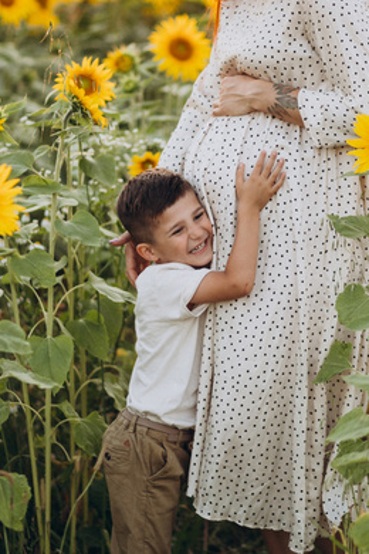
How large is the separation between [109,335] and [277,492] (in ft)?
1.98

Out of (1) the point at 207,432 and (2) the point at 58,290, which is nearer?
(1) the point at 207,432

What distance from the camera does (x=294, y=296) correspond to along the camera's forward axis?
2.26 meters

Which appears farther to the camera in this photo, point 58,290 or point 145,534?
point 58,290

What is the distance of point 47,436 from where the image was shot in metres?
2.31

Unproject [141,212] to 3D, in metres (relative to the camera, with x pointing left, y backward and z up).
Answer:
(0.11, -2.28, 0.16)

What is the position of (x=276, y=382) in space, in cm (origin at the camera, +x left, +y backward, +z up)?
(-23, -227, -26)

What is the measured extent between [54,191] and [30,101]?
92.4 inches

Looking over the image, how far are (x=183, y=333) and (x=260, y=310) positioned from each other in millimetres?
211

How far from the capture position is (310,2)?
2.19 m

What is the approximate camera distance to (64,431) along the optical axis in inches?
112

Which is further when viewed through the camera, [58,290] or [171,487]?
[58,290]

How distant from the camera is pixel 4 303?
3055 mm

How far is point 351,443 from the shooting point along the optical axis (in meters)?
1.90

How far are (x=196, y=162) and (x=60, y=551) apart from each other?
1.11 m

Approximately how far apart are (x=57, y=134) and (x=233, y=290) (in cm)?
58

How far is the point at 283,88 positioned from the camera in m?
2.29

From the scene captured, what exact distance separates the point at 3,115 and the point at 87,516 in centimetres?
122

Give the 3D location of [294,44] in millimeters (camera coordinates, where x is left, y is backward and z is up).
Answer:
(-280, -2276, 590)

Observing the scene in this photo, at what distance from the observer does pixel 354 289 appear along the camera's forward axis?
6.57 feet

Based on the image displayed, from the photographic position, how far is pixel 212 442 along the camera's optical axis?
7.58 feet
